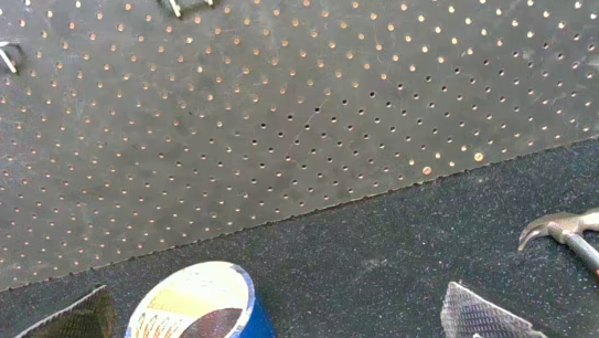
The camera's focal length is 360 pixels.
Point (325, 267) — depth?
12.0 inches

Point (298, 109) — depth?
13.1 inches

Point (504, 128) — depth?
13.8 inches

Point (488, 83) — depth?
13.1 inches

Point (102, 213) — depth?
14.5 inches

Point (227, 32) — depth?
11.9 inches

